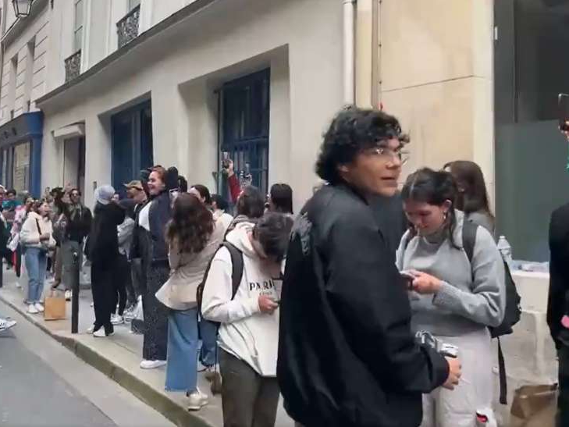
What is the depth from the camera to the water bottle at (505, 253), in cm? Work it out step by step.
Opposite edges: (498, 236), (514, 265)
Real span across the view ≈ 19.2 cm
Span in pixels = √((514 - 498)² + (265 - 236)²) = 33 px
Focal length ≈ 750 px
Depth = focal length · real span / span in pixels = 750 · 19.2 / 33 = 436.4 cm
